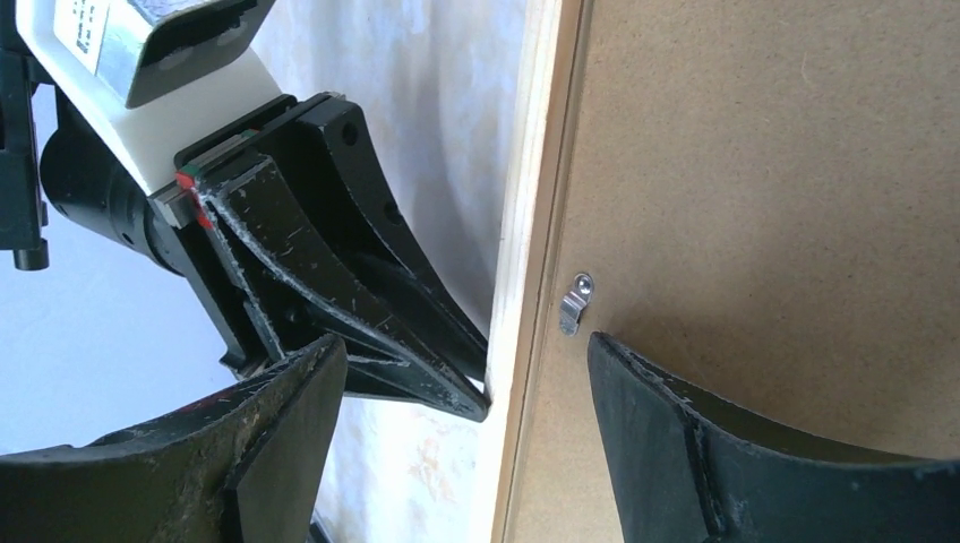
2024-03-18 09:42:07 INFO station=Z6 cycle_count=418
Determine the left-right offset of the small metal clip at column 575, row 304 from the fingertips. Report lengths in millimetres. No need to be exact. Write numbers in words.
Answer: right by thirty-five millimetres
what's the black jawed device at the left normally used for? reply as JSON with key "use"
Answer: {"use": "gripping and holding objects"}
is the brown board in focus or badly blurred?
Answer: in focus, surface texture is visible
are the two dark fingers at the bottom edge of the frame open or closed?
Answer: open, with a gap between them
Tell me whether the backing board at column 770, row 204 is left or right of the end effector.
Answer: right
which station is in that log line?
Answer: Z6
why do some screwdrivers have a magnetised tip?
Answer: It holds steel screws on the tip so they're easier to place and don't drop.
